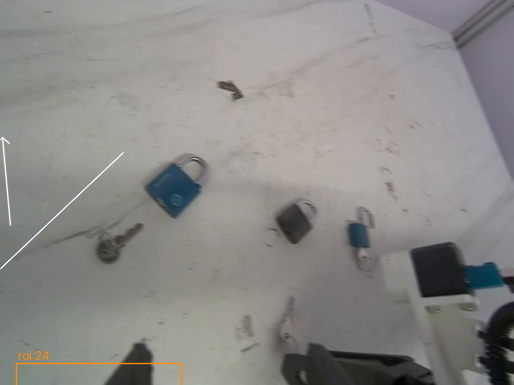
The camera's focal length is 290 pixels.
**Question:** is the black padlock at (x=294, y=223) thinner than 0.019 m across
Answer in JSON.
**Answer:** {"estimate": false}

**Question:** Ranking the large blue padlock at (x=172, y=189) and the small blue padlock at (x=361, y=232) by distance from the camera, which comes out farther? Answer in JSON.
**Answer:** {"estimate": "small blue padlock"}

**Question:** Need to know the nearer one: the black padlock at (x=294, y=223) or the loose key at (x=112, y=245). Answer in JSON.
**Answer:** {"estimate": "loose key"}

